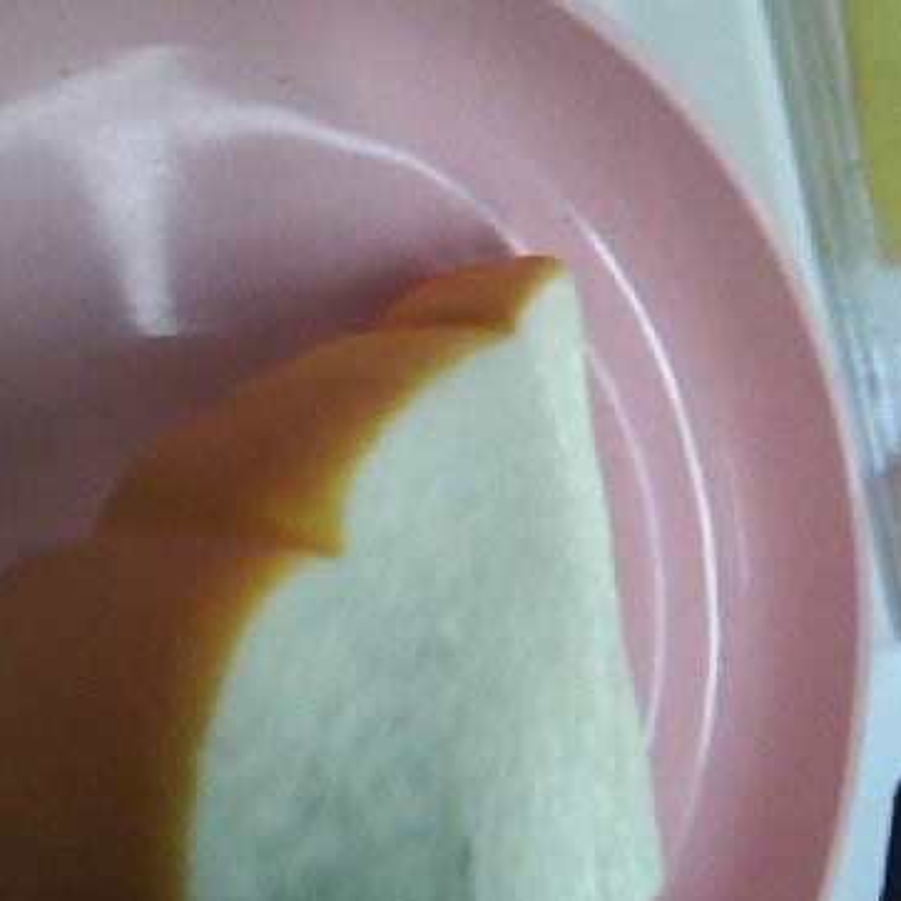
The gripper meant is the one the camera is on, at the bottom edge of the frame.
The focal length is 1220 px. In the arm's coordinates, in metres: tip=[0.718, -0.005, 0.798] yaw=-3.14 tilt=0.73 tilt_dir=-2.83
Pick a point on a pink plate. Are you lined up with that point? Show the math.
Pink plate: at (13, 235)
Where the gripper would land if it went straight down: (199, 713)
Offset right in the image ≈ -0.023 m
Offset up in the image ≈ 0.062 m
Image right, in the arm's axes = (cos(yaw), sin(yaw)) = (cos(-3.14), sin(-3.14)) = (-1.000, -0.002)
Image up, in the arm's axes = (-sin(yaw), cos(yaw)) = (0.002, -1.000)
Move = offset right · image right + offset up · image up = -0.023 · (-1.000, -0.002) + 0.062 · (0.002, -1.000) = (0.023, -0.062) m
New position = tip + move = (0.718, -0.005) + (0.023, -0.062) = (0.741, -0.067) m
Distance to move = √(0.023² + (-0.062)²) = 0.066 m
Lined up (within 0.02 m)? 0.066 ≥ 0.02, so no
